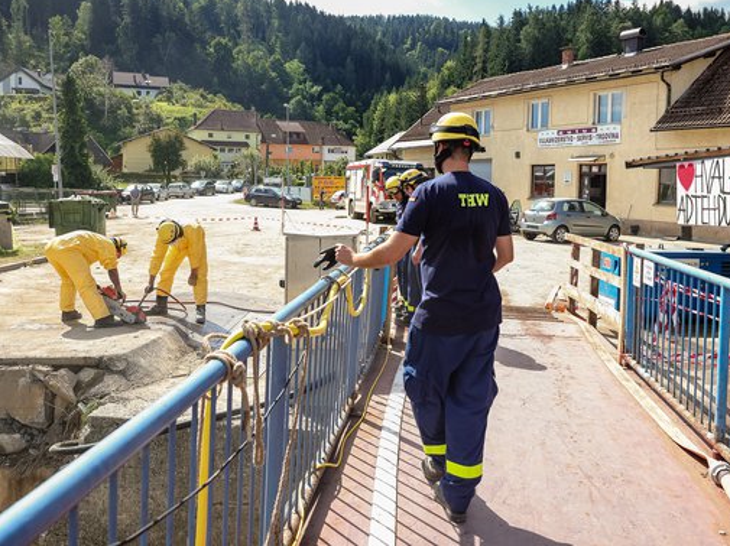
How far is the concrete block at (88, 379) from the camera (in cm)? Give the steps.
Edges: (75, 389), (104, 371)
Physical size: about 31.7 cm
Size in pixels = sqrt((104 - 75)^2 + (389 - 371)^2) = 34 px
Focal length: about 610 px
Distance = focal length * physical size / size in pixels = 610 * 31.7 / 34 = 568.7 cm
